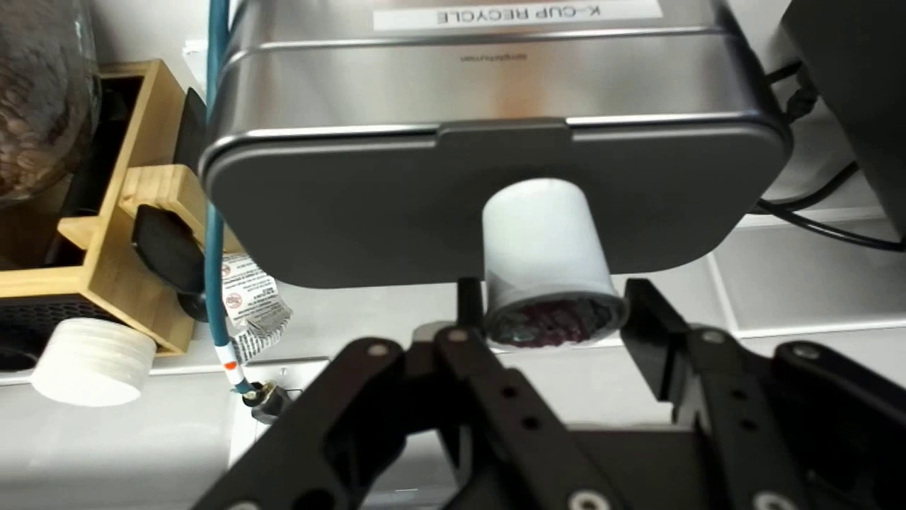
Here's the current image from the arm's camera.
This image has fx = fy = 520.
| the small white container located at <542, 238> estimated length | 6 centimeters |
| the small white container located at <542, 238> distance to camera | 16 centimeters |
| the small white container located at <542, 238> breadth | 4 centimeters |
